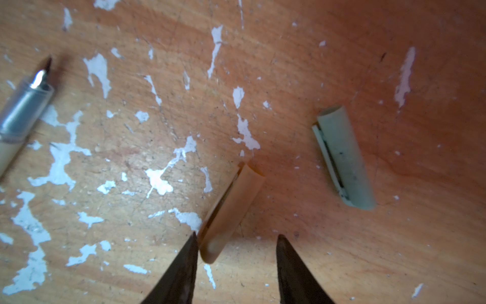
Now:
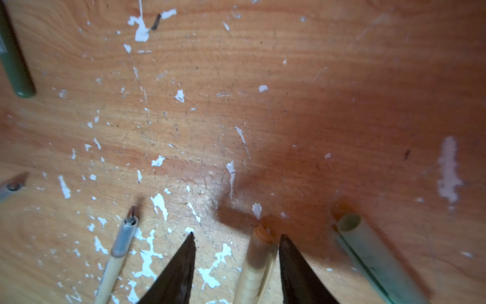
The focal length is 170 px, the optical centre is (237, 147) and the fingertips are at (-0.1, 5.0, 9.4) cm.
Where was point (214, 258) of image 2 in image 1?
[171, 156]
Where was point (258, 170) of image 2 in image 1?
[250, 46]
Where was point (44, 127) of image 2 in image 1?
out of view
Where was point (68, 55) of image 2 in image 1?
out of view
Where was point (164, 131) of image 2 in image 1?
out of view
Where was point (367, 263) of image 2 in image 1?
[335, 151]
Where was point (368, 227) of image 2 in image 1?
[345, 113]
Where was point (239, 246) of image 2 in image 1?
[208, 140]
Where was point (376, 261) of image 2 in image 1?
[344, 145]
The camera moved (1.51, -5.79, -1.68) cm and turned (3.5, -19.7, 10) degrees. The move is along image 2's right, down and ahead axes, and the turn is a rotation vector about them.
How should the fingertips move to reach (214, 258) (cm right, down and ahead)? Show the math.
In image 1: (171, 156)
Lens distortion: small
With the camera's turn undone = (171, 156) rotated by (-3.5, 19.7, -10) degrees = (235, 171)
Parallax in y = 171 - 258 = -87 px
Pixels from centre = 171 - 147 = 24 px
Depth = (focal length * move down - pixels from centre * move ahead) / parallax = (170 * (-5.79) - 24 * (-1.68)) / (-87) = (-984.3 - (-40.32)) / (-87) = -943.98 / (-87) = 10.9 cm
Right of the camera ~ -1.5 cm
Down from the camera ~ 6.7 cm
From the fingertips = (right, down, depth) - fingertips = (-1.5, 6.7, 10.9) - (-0.1, 5.0, 9.4) = (-1.4, 1.7, 1.5) cm
Would the fingertips close on that exact spot? no
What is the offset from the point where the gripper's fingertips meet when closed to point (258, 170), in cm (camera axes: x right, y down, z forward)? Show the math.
In image 1: (250, 46)
Lens distortion: small
With the camera's turn undone = (250, 46) rotated by (-3.5, 19.7, -10) degrees = (293, 47)
Parallax in y = 47 - 170 = -123 px
Pixels from centre = 47 - 147 = -100 px
Depth = (focal length * move down - pixels from centre * move ahead) / parallax = (170 * (-5.79) - (-100) * (-1.68)) / (-123) = (-984.3 - 168) / (-123) = -1152.3 / (-123) = 9.4 cm
Right of the camera = (x - centre x) * depth / focal length = (258 - 237) * 9.4 / 170 = 1.2 cm
Down from the camera = (y - centre y) * depth / focal length = (170 - 147) * 9.4 / 170 = 1.3 cm
From the fingertips = (right, down, depth) - fingertips = (1.2, 1.3, 9.4) - (-0.1, 5.0, 9.4) = (1.3, -3.7, 0.0) cm
Would the fingertips close on that exact spot? no
